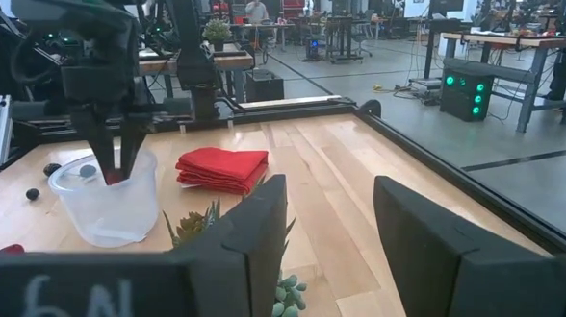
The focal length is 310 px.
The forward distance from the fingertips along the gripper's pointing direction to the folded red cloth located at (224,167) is 344 mm.
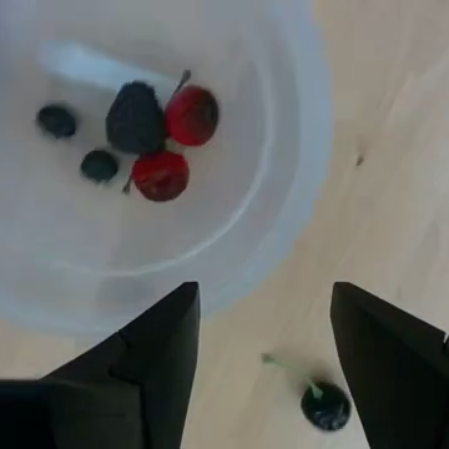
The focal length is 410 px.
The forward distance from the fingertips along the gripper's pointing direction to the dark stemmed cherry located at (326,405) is 71 mm.
